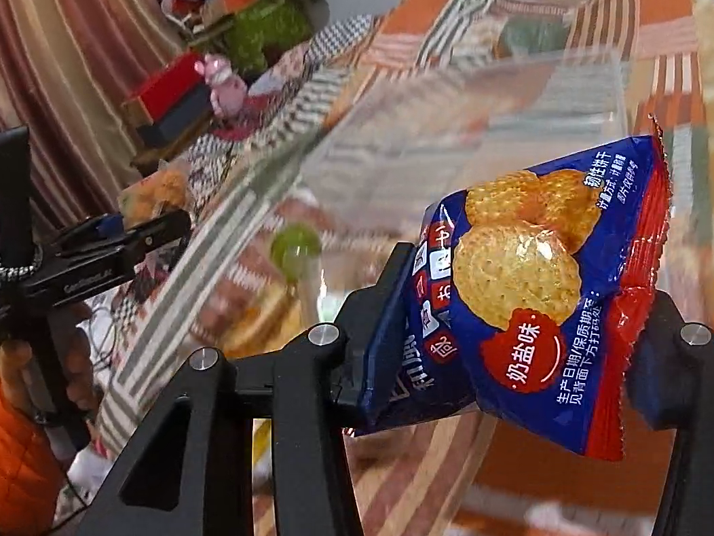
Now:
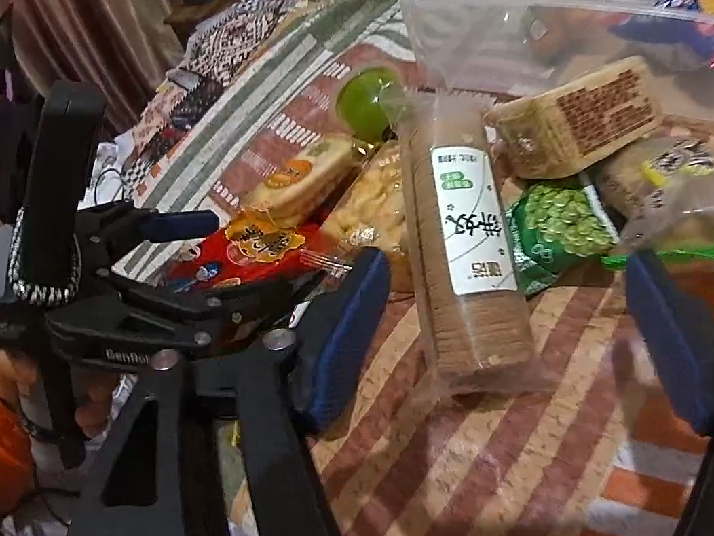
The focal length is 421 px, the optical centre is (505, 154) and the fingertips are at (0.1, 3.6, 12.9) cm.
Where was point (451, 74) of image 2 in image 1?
[354, 220]
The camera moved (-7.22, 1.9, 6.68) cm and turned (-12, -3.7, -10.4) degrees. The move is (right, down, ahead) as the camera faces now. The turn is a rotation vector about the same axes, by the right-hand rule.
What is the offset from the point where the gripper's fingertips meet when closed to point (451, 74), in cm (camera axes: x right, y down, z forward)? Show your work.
In image 1: (354, 220)
Lens distortion: too large to triangulate
Estimated depth ≈ 28.6 cm
Right of the camera = (x - centre x) · depth / focal length = (451 - 505) · 28.6 / 421 = -3.7 cm
Down from the camera = (y - centre y) · depth / focal length = (74 - 154) · 28.6 / 421 = -5.4 cm
Offset = (right, down, depth) - fingertips = (-3.7, -5.4, 28.6) - (0.1, 3.6, 12.9) = (-3.8, -9.0, 15.7) cm
Between the fingers? no
